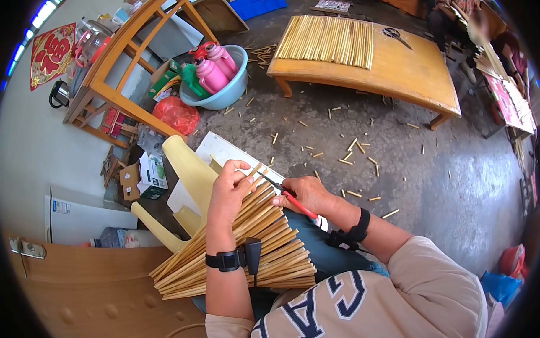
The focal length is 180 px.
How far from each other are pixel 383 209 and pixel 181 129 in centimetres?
120.9

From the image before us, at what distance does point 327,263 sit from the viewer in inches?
12.76

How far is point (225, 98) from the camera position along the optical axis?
3.124 feet

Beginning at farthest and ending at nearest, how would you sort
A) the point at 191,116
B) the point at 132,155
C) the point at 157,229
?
the point at 132,155 → the point at 191,116 → the point at 157,229

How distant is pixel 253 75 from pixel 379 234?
1127 mm

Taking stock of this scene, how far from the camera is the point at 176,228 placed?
37.83 inches

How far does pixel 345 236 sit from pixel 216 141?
619 mm

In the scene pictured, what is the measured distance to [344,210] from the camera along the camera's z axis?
0.321 metres

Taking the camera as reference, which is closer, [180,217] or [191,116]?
[180,217]

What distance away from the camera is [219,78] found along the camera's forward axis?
0.875m

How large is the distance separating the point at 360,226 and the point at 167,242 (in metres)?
0.474

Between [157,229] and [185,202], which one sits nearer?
[157,229]

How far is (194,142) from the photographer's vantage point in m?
1.085

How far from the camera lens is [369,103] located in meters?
0.827

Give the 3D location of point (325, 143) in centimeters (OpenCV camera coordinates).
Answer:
(26.9, -12.5, 84.9)

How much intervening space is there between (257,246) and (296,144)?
659 mm

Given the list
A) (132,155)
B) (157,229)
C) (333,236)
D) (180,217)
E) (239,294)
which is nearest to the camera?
(239,294)

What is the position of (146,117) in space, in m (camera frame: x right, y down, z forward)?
(-0.645, -0.269, 0.763)

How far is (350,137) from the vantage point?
2.677 ft

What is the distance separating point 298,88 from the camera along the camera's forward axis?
3.183 feet

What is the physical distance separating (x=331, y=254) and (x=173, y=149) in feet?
1.535

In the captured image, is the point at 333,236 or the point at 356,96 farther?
the point at 356,96

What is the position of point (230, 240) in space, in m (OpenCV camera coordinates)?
(-0.067, 0.123, 0.291)
